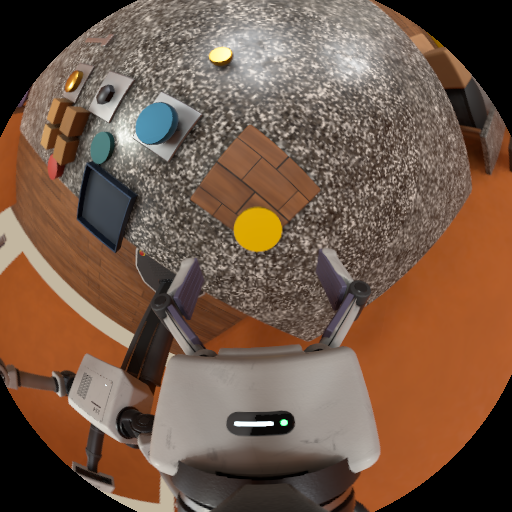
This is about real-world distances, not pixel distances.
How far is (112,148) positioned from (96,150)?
45 mm

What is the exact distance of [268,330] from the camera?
1.286 meters

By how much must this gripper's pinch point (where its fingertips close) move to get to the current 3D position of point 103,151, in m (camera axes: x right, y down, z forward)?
(-0.299, -0.211, 0.053)

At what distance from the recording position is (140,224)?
29.6 cm

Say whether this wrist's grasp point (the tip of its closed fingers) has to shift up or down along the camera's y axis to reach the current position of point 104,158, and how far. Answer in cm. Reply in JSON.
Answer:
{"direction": "up", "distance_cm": 19.8}

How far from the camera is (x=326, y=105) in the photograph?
183mm

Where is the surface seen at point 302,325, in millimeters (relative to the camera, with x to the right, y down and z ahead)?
(145, 217, 488)

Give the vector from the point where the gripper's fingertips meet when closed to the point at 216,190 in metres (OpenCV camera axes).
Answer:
(-0.066, -0.114, 0.122)

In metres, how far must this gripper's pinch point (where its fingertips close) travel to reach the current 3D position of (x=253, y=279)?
0.246

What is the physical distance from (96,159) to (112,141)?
0.054m

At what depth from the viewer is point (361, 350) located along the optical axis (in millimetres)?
634

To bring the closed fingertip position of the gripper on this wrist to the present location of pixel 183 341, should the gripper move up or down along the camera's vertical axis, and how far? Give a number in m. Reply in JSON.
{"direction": "down", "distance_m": 0.037}

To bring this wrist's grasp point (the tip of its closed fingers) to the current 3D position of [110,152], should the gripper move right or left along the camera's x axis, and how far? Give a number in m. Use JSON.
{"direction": "left", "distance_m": 0.283}

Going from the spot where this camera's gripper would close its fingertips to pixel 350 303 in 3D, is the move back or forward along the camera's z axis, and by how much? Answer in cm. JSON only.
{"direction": "back", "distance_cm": 5.6}

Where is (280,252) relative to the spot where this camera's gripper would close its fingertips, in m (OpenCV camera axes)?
(0.047, -0.014, 0.203)

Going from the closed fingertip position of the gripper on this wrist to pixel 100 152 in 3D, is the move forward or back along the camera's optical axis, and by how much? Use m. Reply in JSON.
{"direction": "forward", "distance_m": 0.052}

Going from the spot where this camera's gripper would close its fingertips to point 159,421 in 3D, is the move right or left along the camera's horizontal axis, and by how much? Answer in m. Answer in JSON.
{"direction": "left", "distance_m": 0.032}

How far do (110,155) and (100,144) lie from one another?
3.8 centimetres

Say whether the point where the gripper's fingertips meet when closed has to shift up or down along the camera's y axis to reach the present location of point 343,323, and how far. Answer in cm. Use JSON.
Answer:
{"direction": "down", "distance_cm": 2.6}

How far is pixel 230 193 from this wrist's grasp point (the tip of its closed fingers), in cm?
17.1
